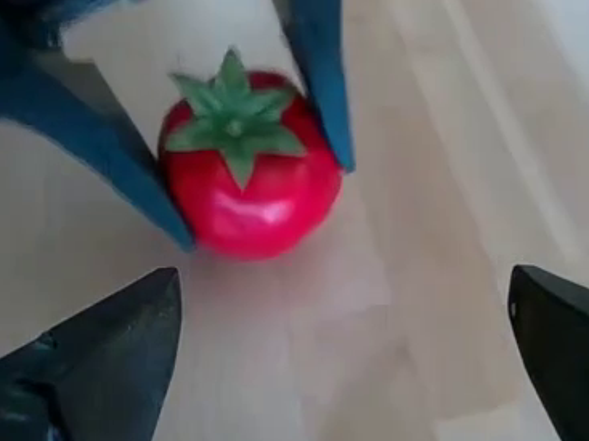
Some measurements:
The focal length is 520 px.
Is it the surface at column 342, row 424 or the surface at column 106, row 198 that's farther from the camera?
surface at column 106, row 198

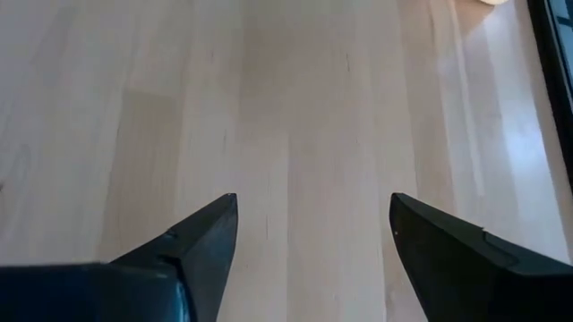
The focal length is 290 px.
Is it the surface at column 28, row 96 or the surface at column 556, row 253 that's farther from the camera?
surface at column 556, row 253

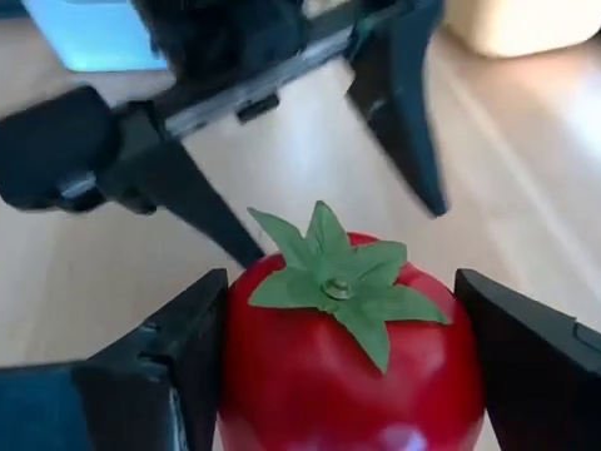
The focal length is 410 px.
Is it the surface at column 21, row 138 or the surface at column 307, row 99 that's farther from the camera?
surface at column 307, row 99

